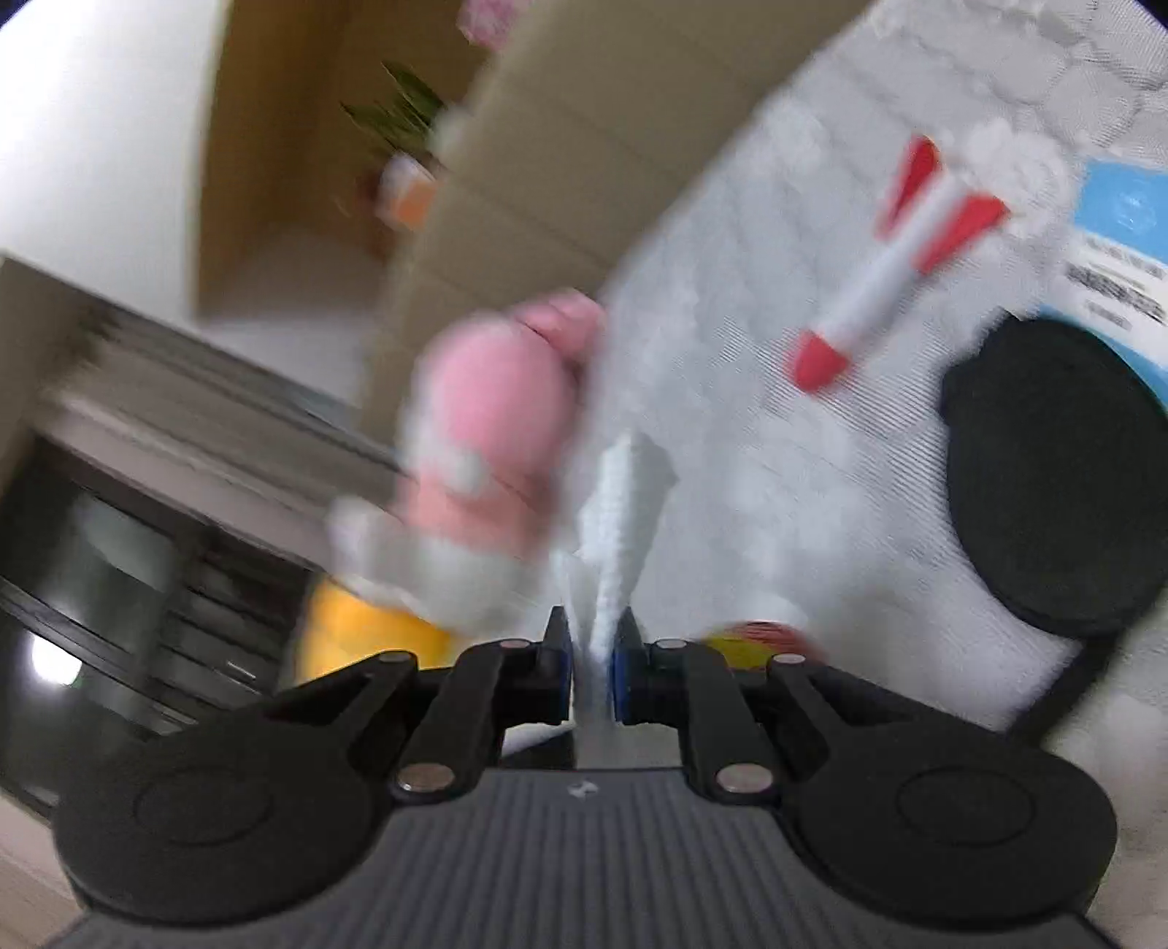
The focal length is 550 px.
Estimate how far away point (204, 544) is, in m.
1.792
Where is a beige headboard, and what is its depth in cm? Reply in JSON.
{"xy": [606, 104], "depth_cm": 59.3}
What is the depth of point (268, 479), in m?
1.757
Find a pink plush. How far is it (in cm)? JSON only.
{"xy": [496, 409], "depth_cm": 61.3}
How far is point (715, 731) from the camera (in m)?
0.067
